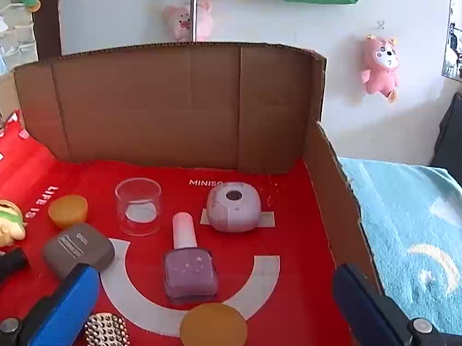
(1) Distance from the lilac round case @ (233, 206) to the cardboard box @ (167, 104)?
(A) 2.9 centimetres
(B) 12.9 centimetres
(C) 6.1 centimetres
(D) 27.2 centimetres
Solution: B
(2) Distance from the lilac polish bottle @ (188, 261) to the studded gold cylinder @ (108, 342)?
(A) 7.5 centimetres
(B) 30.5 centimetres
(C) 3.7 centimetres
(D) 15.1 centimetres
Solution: A
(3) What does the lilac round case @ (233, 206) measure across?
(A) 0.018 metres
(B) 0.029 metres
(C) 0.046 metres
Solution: C
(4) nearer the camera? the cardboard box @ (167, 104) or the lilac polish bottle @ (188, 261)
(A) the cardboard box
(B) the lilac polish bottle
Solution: B
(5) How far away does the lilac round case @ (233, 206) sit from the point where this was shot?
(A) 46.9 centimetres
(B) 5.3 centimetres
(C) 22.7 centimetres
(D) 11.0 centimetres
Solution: C
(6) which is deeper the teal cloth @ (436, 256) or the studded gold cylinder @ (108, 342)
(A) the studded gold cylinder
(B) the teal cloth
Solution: B
